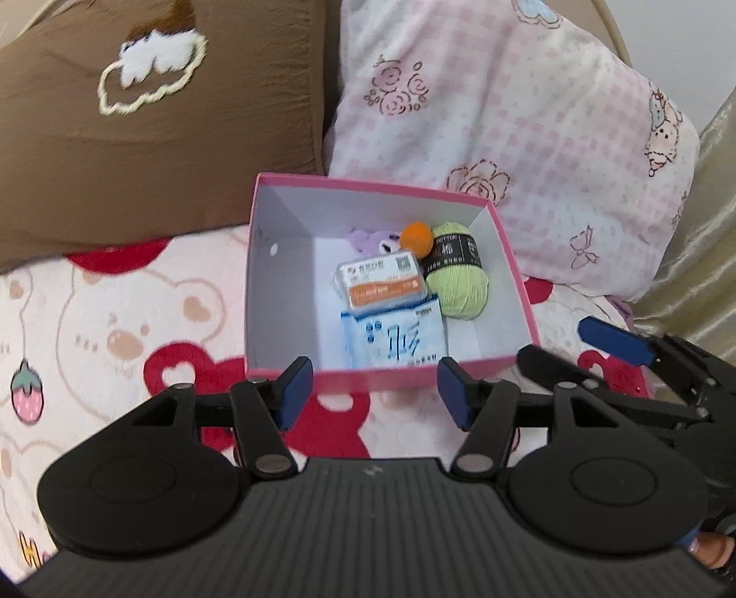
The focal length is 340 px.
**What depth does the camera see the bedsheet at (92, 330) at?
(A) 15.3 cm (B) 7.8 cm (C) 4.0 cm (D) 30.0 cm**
(D) 30.0 cm

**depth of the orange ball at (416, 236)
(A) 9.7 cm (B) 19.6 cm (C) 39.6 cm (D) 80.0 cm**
(C) 39.6 cm

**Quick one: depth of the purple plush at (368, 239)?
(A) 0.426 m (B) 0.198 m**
(A) 0.426 m

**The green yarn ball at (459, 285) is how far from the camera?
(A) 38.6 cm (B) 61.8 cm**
(A) 38.6 cm

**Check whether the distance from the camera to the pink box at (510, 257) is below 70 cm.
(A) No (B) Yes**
(B) Yes

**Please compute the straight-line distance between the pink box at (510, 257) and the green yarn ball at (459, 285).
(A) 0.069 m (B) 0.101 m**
(A) 0.069 m

